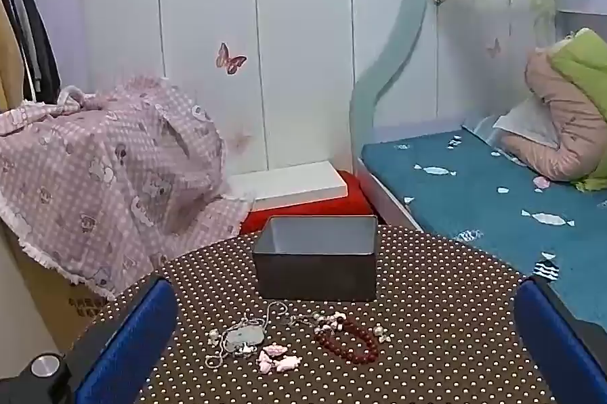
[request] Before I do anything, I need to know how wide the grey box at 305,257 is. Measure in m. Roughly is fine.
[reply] Maybe 0.14 metres.
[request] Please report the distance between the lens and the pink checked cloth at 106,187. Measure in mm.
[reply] Close to 904 millimetres.
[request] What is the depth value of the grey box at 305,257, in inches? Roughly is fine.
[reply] Around 18 inches.
